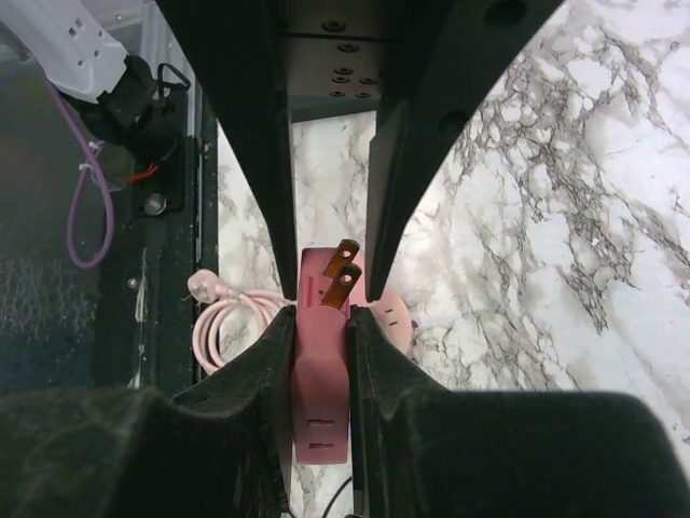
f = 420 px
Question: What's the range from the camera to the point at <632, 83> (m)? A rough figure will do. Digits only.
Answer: 0.46

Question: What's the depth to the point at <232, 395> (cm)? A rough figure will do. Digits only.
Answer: 8

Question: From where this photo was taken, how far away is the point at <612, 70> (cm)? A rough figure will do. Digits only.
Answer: 47

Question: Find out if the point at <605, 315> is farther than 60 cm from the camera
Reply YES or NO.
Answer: NO.

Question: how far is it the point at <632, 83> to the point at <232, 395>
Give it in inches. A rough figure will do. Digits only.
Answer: 22

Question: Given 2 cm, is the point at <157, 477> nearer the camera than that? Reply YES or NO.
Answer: NO.

